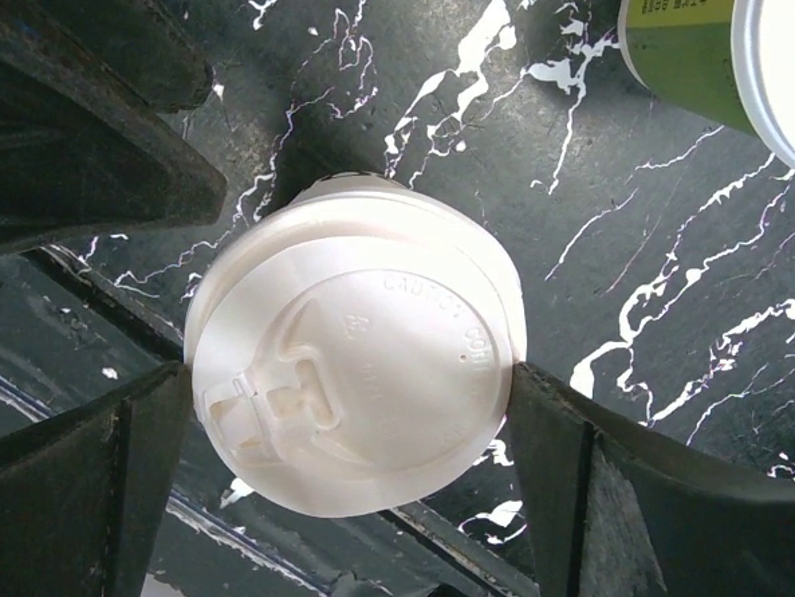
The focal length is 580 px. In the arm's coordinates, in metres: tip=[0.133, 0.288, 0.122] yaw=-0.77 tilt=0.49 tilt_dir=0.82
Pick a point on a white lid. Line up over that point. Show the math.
White lid: pixel (355, 338)
Where the gripper would land: (344, 373)
Gap right in the image ≈ 0.004 m
Gap up in the image ≈ 0.015 m
Image right, in the arm's axes = (cos(yaw), sin(yaw)) = (cos(-0.77), sin(-0.77)) = (0.718, -0.696)
Image up, in the arm's axes = (-sin(yaw), cos(yaw)) = (0.696, 0.718)
Move = gap right * image right + gap up * image up = 0.004 * (0.718, -0.696) + 0.015 * (0.696, 0.718) = (0.013, 0.008) m
Goal = tip + move = (0.133, 0.288) + (0.013, 0.008) = (0.146, 0.296) m
Length of the move = sqrt(0.013^2 + 0.008^2) = 0.015 m
Already lined up (within 0.02 m)? 0.015 < 0.02, so yes
